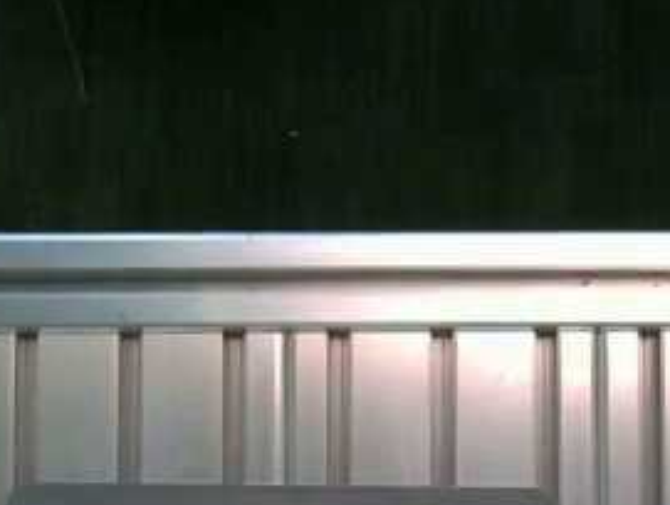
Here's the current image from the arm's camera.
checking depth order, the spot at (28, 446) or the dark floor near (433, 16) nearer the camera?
the spot at (28, 446)

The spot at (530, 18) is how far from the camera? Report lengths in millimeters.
1245 mm

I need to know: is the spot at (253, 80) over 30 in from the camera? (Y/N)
Y

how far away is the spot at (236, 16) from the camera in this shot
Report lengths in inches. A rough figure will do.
51 in

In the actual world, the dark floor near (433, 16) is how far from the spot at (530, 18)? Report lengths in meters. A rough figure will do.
0.12 m

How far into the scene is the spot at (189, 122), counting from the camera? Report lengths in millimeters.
1274 mm

